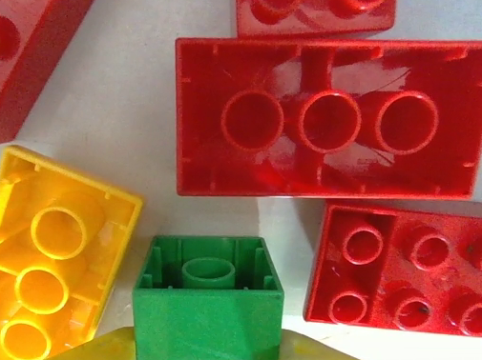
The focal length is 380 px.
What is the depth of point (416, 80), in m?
0.081
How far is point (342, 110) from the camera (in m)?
0.077
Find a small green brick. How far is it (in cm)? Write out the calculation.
Location: (208, 294)
Opposite edges: (135, 333), (279, 335)
Span in the image = √((279 − 135)² + (335 − 333)²) = 144 px
Actual span ≈ 3.0 cm
Distance from the camera = focal length × actual span ÷ span in the image = 380 × 3.0 ÷ 144 = 7.9 cm
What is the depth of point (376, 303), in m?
0.092
